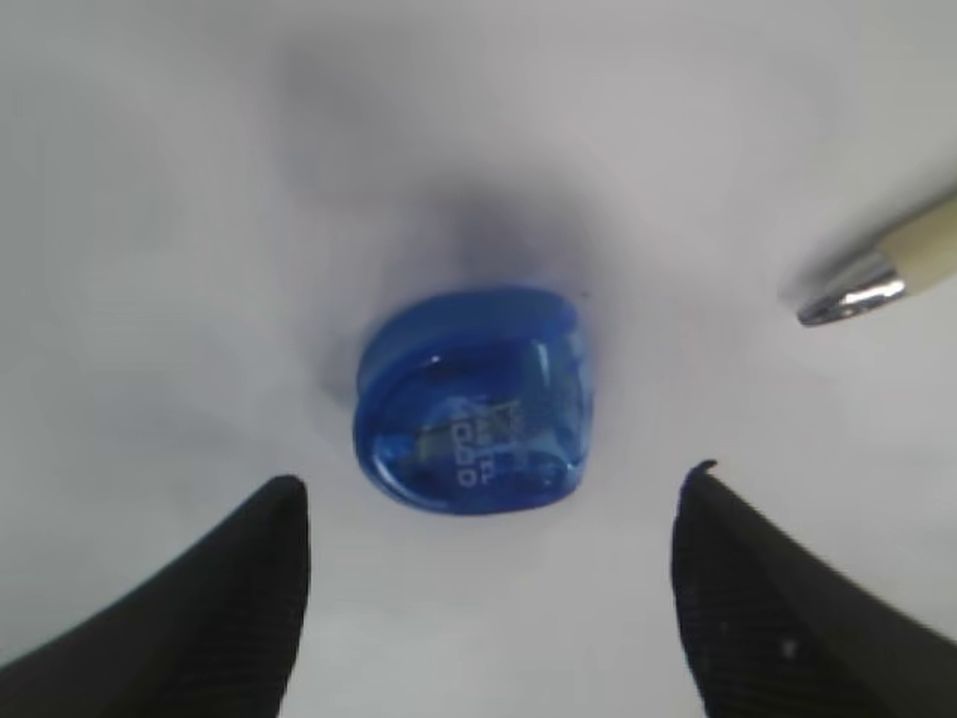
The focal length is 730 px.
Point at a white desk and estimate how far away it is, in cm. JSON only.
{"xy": [181, 180], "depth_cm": 11.4}
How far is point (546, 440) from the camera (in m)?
0.119
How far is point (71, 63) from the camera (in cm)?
10.5
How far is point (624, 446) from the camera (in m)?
0.147
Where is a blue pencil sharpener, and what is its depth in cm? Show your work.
Location: (479, 395)
Opposite edges: (356, 400), (591, 400)
Size in the image = 591 − 356 = 235 px
True size ≈ 3.8 cm
Distance from the camera = focal length × true size ÷ size in the image = 730 × 3.8 ÷ 235 = 11.8 cm
